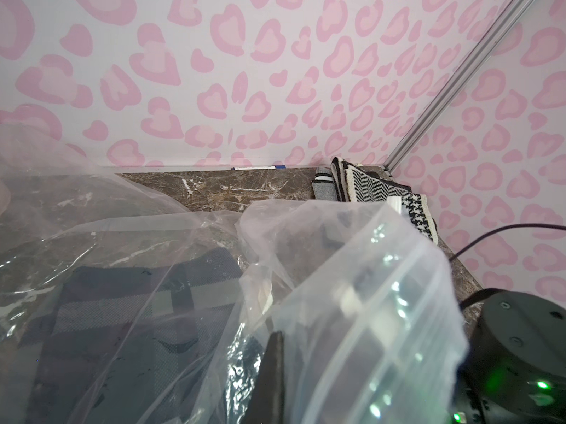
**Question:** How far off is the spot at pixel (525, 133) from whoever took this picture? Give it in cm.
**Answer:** 57.8 cm

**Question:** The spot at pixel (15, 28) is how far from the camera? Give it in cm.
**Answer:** 27.4 cm

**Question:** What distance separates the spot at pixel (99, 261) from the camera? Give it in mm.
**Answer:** 322 mm

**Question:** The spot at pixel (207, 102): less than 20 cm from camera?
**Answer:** no

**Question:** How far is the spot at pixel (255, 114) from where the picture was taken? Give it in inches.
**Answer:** 19.2 in

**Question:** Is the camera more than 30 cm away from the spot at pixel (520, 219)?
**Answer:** yes

